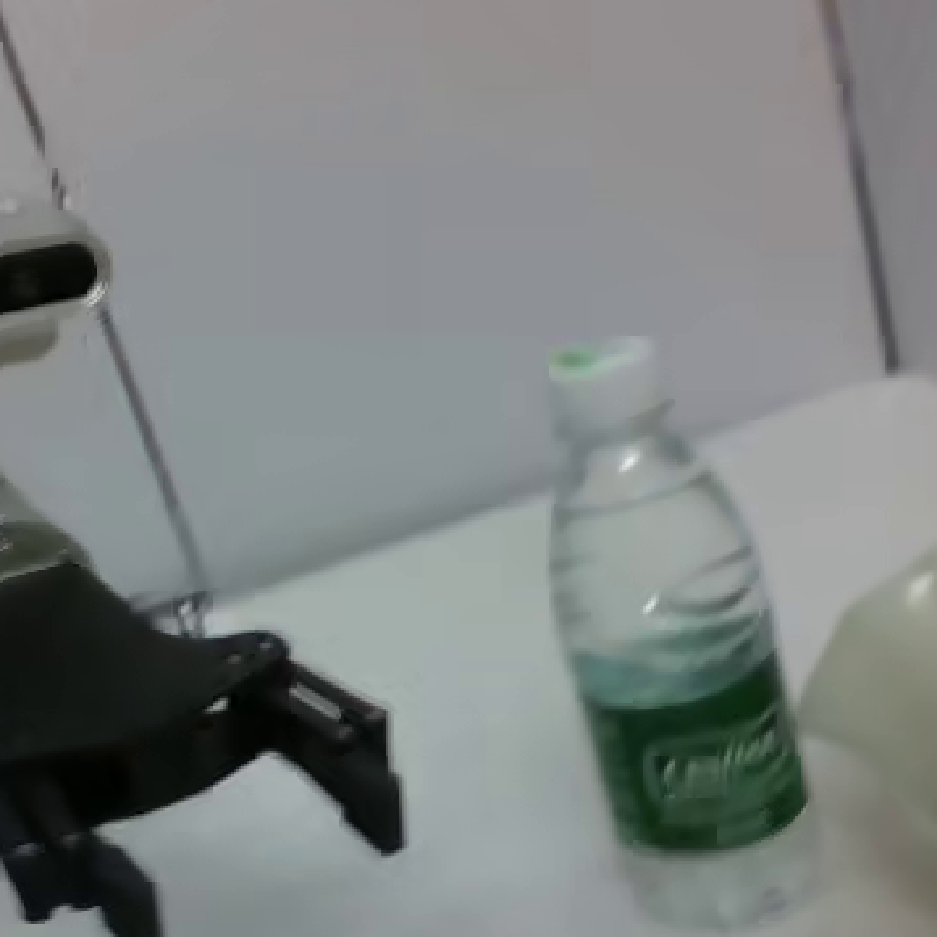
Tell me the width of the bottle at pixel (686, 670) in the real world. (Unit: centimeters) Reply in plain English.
The bottle at pixel (686, 670) is approximately 5.8 cm in width.
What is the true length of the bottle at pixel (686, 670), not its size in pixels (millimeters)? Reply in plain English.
In the real world, the longest dimension of the bottle at pixel (686, 670) is about 178 mm.
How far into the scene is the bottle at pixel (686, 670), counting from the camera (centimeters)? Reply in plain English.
From the viewpoint of this photo, the bottle at pixel (686, 670) is 44.6 cm away.
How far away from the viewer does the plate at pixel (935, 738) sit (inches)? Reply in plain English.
Measured from the camera, the plate at pixel (935, 738) is 19.7 in away.
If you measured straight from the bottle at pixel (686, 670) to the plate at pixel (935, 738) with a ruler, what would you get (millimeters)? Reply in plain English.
Between the bottle at pixel (686, 670) and the plate at pixel (935, 738), the distance is 107 mm.
